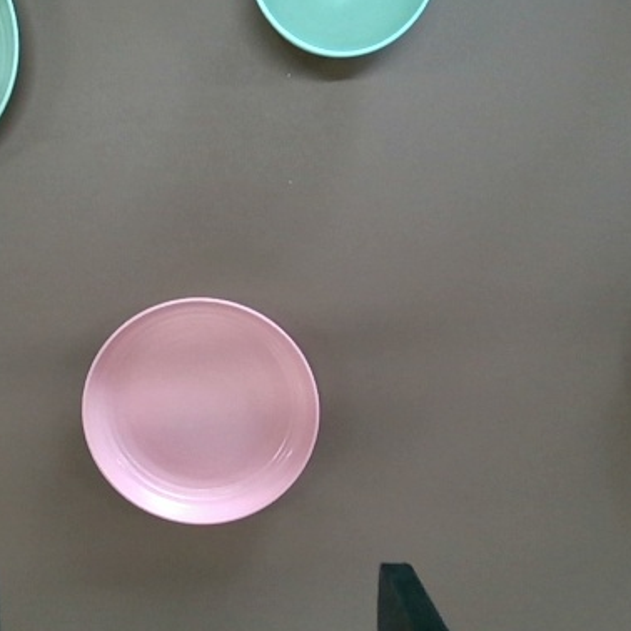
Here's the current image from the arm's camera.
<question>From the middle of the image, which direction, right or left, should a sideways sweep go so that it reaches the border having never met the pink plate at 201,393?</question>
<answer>right</answer>
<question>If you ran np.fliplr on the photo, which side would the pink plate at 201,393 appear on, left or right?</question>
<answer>right</answer>
